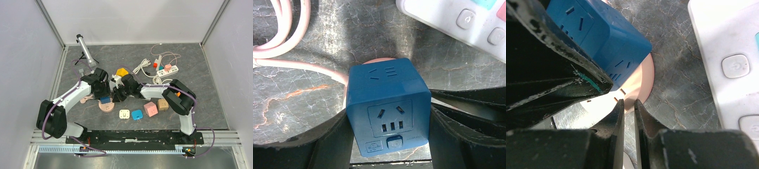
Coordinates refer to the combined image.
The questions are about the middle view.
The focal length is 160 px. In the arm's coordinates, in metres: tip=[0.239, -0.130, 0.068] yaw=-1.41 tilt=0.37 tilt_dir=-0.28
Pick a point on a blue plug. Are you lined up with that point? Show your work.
Blue plug: pixel (387, 106)
Spot straight below the gripper: (391, 108)
Gap right in the picture ≈ -0.007 m
Gap up in the picture ≈ 0.025 m
Picture right, in the arm's axes = (cos(yaw), sin(yaw)) = (cos(-1.41), sin(-1.41)) = (0.160, -0.987)
Picture up, in the arm's axes = (-sin(yaw), cos(yaw)) = (0.987, 0.160)
Move = gap right · picture right + gap up · picture up = -0.007 · (0.160, -0.987) + 0.025 · (0.987, 0.160) = (0.024, 0.011) m
Target = tip + move = (0.239, -0.130) + (0.024, 0.011) = (0.263, -0.119) m
Length of the move = √(0.024² + 0.011²) = 0.026 m
Lined up (within 0.02 m)? 0.026 ≥ 0.02, so no
